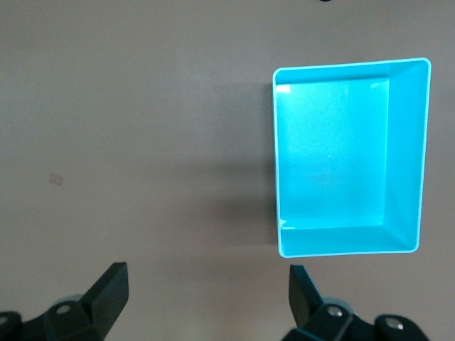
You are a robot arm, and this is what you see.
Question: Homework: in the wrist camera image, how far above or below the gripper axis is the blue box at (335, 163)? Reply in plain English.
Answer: According to the wrist camera, the blue box at (335, 163) sits relative to the claw's center line at 31 mm up.

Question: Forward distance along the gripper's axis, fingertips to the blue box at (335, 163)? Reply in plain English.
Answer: The remaining forward travel before the fingers are even with the blue box at (335, 163) is 388 mm.

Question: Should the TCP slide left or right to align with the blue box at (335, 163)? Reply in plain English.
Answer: Aligning the TCP with the blue box at (335, 163) requires a shift to the right.

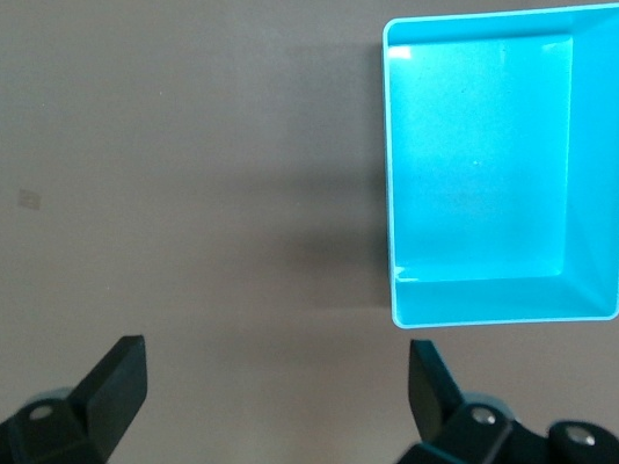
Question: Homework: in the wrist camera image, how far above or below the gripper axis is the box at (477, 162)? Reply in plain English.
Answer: According to the wrist camera, the box at (477, 162) sits relative to the claw's center line at 45 mm up.

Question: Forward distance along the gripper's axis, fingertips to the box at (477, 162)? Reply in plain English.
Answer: The remaining forward travel before the fingers are even with the box at (477, 162) is 388 mm.

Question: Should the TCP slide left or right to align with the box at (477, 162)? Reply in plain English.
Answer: Aligning the TCP with the box at (477, 162) requires a shift to the right.

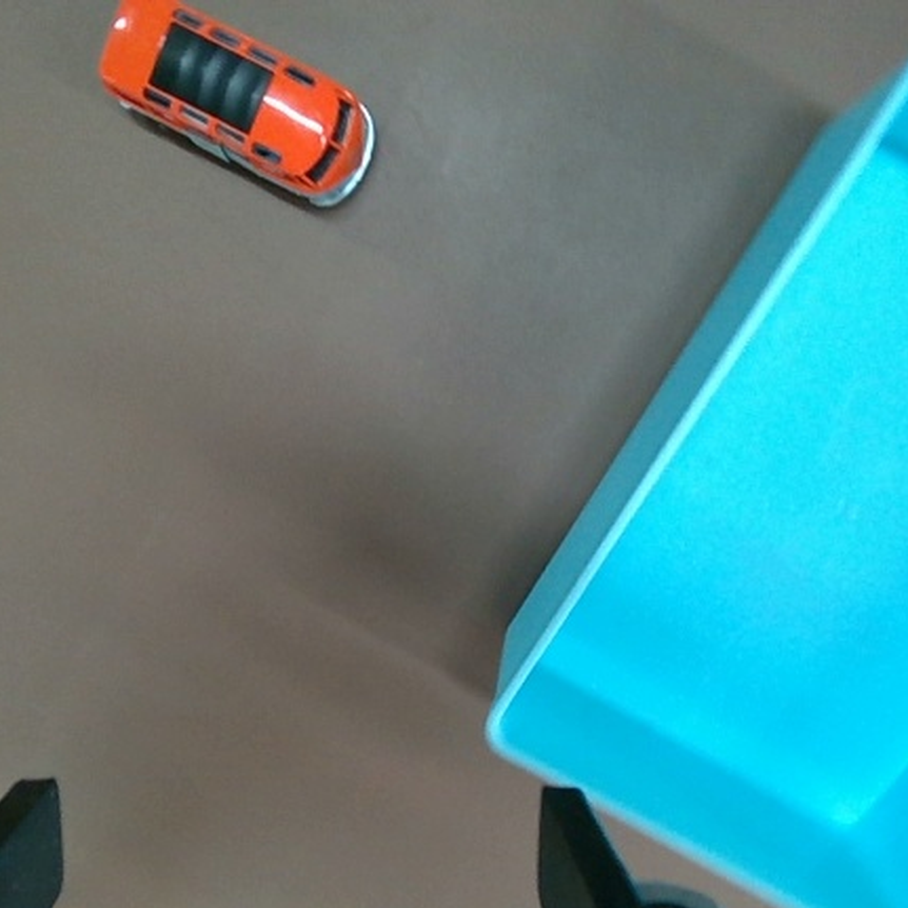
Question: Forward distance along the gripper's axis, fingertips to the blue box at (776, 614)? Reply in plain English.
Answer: The remaining forward travel before the fingers are even with the blue box at (776, 614) is 255 mm.

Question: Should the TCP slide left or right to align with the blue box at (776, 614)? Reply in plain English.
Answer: Aligning the TCP with the blue box at (776, 614) requires a shift to the right.

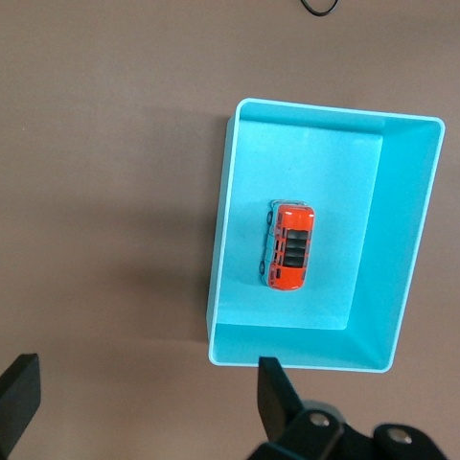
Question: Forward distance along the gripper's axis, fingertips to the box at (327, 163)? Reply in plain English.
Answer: The remaining forward travel before the fingers are even with the box at (327, 163) is 368 mm.

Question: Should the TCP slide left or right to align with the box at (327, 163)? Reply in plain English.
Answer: Aligning the TCP with the box at (327, 163) requires a shift to the right.

